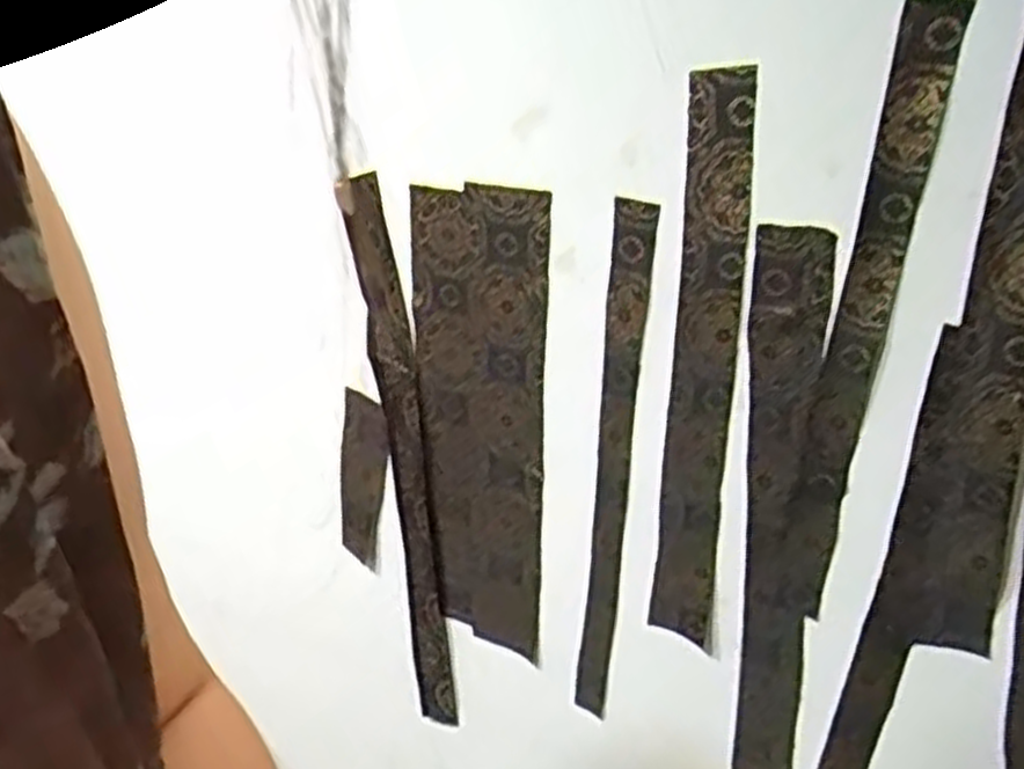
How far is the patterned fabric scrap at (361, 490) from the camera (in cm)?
82.1
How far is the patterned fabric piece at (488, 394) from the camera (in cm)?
74.6
